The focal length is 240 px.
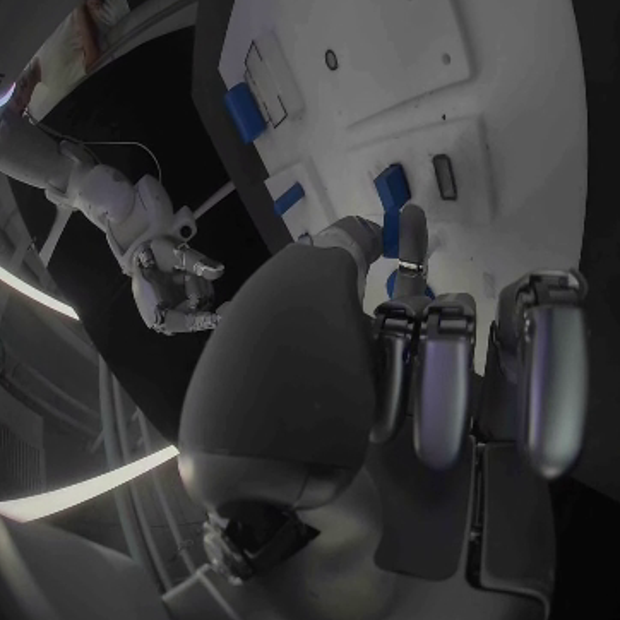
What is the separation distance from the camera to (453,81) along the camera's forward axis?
0.234 ft

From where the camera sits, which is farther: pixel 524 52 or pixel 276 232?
pixel 276 232

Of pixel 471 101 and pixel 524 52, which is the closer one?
pixel 524 52

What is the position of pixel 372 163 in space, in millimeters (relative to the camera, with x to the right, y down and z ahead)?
(45, -87, 152)

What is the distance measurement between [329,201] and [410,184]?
124 millimetres

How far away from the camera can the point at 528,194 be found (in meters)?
0.078

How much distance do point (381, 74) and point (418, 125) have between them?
34 millimetres

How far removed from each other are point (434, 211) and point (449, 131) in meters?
0.050

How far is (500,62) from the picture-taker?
0.052 meters

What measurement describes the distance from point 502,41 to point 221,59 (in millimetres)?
354

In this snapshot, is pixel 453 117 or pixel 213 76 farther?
pixel 213 76

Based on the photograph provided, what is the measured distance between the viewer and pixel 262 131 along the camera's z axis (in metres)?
0.259

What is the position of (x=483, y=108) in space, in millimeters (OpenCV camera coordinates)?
(83, -79, 73)

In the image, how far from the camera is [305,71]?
6.02 inches

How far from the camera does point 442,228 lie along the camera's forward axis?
0.472 ft

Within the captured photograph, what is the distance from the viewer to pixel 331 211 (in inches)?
9.85

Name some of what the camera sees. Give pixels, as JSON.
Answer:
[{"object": "small blue peg", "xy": [391, 228]}]

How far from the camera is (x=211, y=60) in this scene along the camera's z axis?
30.0 centimetres
